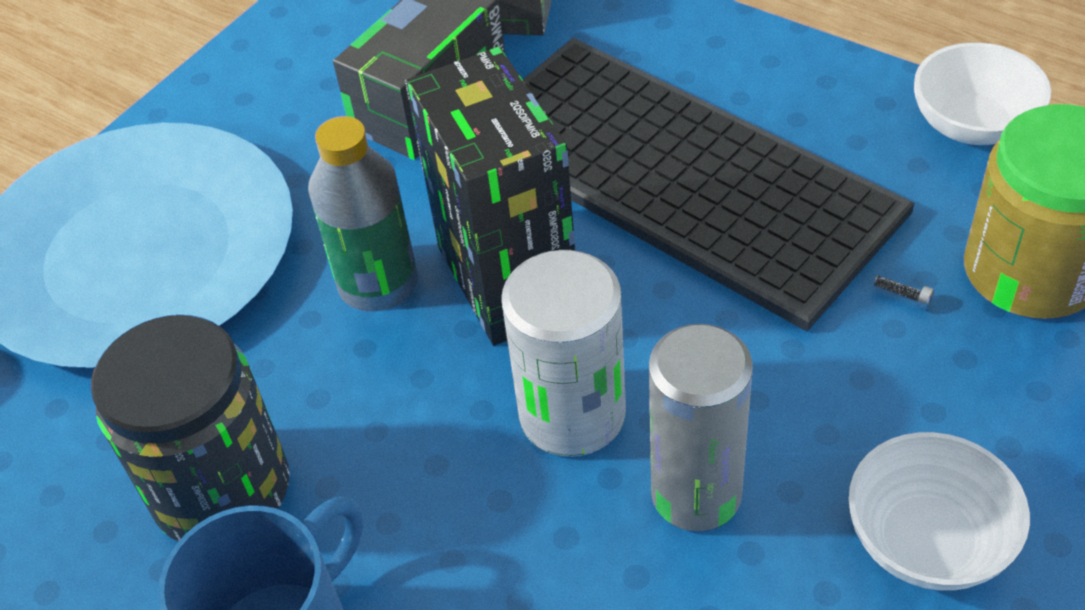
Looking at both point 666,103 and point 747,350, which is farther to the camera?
point 666,103

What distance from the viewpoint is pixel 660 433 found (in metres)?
0.712

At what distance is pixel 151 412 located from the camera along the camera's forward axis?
704mm

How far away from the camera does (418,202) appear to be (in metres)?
0.960

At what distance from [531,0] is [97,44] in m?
1.317

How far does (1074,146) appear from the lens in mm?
794

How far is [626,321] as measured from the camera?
878 mm

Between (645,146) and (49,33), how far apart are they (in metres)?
1.524

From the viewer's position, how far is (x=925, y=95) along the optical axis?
971 mm

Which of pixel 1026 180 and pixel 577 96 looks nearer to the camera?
pixel 1026 180

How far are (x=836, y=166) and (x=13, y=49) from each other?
5.374 feet

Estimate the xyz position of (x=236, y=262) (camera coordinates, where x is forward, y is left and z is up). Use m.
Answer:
(0.924, 0.211, 0.030)

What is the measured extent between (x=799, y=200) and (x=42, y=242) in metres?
0.534

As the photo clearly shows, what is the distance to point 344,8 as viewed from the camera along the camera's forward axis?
3.638 ft

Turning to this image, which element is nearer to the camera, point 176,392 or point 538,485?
point 176,392

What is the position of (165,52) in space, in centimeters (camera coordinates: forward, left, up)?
(211.4, 59.5, 39.8)

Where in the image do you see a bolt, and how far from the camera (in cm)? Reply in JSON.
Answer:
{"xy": [907, 291], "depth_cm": 86.4}

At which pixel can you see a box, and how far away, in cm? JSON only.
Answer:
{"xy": [490, 176], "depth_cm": 75.9}

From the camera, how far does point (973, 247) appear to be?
856 mm
